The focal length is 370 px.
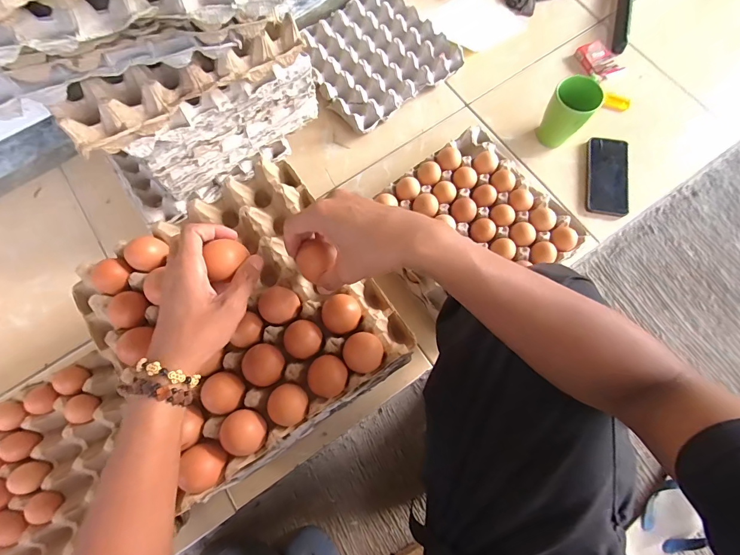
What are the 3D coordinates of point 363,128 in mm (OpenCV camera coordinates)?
(-15, -319, 781)

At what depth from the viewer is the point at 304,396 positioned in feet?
1.230

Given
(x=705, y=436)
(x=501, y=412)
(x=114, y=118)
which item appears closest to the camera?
(x=705, y=436)

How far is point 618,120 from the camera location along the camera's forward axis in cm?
81.3

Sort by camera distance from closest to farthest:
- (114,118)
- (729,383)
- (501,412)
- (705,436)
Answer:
(705,436) → (501,412) → (114,118) → (729,383)

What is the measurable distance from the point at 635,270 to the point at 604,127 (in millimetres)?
333

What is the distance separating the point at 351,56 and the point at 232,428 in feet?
2.551

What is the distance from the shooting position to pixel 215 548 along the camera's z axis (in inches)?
26.15

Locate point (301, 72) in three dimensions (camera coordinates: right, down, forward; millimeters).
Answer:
(-110, -331, 589)

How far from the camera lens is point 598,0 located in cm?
90.3

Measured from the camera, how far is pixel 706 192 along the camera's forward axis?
0.843 m

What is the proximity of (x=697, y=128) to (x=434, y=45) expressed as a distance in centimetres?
58.4

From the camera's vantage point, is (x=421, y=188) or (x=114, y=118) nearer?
(x=114, y=118)

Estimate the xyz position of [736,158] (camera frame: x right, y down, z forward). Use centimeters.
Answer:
(85.3, -27.8, 85.2)

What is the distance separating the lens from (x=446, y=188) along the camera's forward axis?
63.8 centimetres

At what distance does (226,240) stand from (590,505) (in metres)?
0.436

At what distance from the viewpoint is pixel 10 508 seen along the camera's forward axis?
526 millimetres

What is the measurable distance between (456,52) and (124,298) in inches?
31.32

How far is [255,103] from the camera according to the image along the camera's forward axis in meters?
0.577

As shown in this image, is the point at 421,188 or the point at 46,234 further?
the point at 46,234

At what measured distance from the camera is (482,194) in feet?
2.085

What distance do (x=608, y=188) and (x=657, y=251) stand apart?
219mm

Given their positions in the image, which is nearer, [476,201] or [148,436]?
[148,436]
